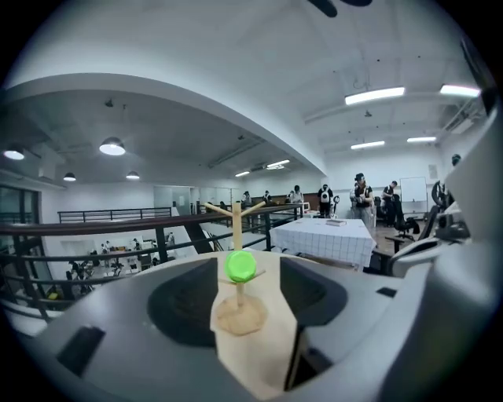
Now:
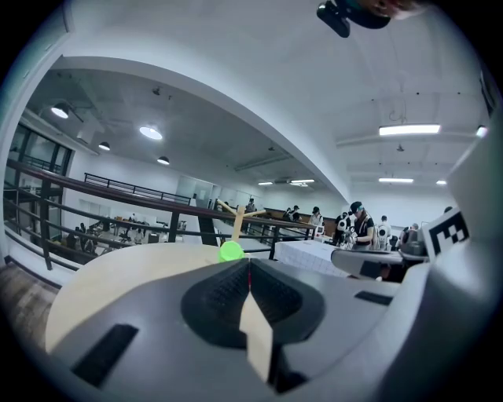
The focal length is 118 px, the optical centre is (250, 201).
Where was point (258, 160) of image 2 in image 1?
[230, 152]
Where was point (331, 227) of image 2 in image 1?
[314, 201]
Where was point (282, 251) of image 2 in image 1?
[278, 236]
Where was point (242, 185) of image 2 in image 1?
[219, 181]
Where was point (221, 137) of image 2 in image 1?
[187, 136]
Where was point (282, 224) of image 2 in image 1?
[270, 210]
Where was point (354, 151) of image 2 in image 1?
[322, 124]
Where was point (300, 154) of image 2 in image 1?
[273, 136]
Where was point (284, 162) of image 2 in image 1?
[256, 149]
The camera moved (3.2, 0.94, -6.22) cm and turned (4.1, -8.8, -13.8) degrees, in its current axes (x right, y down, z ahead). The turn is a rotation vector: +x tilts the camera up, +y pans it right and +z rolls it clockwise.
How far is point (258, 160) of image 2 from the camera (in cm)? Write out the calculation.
In image 1: (230, 152)
Lens distortion: small
Corrected for the turn = (230, 152) rotated by (-4.1, 8.8, 13.8) degrees = (259, 161)
Shift in x = 259 - 258 = 1 px, too small to triangulate
Depth ≈ 533.6 cm
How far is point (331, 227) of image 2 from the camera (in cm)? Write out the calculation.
In image 1: (314, 201)
Lens distortion: too large to triangulate
Depth ≈ 500.1 cm
